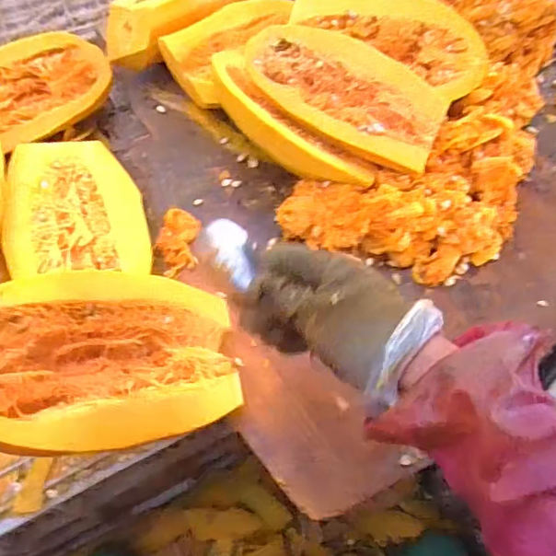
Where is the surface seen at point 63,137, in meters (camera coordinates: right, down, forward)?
(-0.232, -0.152, 0.552)

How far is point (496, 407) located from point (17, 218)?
1.388ft

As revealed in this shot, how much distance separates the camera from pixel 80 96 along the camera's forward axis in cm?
55.5

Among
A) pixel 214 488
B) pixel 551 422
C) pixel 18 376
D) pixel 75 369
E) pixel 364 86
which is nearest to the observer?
pixel 551 422

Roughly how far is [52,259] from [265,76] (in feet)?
0.867

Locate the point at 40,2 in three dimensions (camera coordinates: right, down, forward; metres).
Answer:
(-0.336, -0.390, 0.721)

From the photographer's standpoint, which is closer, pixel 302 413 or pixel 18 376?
pixel 18 376

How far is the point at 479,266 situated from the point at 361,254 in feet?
0.387

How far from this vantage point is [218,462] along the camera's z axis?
633mm

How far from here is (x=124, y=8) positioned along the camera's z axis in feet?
1.883

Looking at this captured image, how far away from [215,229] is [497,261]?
31.4 centimetres

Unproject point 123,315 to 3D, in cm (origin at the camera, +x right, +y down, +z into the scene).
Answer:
(-11.2, 2.7, 37.1)

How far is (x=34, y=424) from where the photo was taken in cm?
27.8

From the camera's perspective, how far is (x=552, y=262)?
510 millimetres

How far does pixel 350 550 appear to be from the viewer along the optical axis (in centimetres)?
65.1

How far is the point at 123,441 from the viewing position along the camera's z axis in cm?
31.3

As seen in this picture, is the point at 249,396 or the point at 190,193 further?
the point at 190,193

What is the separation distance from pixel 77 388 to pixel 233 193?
27.7 cm

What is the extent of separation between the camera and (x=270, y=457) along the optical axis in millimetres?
422

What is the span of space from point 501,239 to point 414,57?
0.222 m

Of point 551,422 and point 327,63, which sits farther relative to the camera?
point 327,63

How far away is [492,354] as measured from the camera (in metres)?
0.262

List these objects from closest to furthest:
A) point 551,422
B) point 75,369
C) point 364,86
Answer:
point 551,422 → point 75,369 → point 364,86
